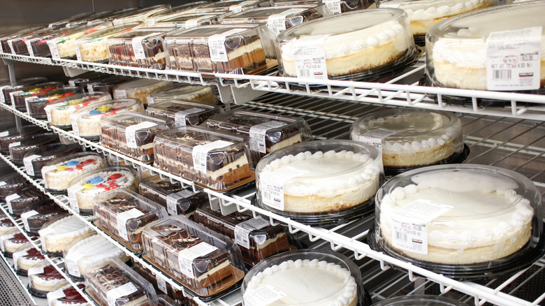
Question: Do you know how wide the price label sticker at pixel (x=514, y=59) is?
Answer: roughly 8.2 cm

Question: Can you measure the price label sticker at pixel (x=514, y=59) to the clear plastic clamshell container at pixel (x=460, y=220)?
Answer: Looks like 28.7 cm.

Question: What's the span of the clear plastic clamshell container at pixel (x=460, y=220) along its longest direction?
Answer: That's around 27.8 cm.

